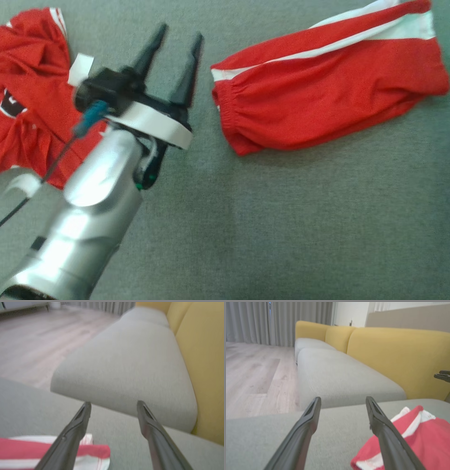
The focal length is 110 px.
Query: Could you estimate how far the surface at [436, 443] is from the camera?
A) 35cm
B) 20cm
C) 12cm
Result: B) 20cm
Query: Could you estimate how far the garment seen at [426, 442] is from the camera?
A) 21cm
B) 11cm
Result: A) 21cm
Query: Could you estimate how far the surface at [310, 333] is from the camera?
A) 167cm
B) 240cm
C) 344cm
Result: B) 240cm
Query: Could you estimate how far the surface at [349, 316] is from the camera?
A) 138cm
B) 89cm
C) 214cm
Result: C) 214cm
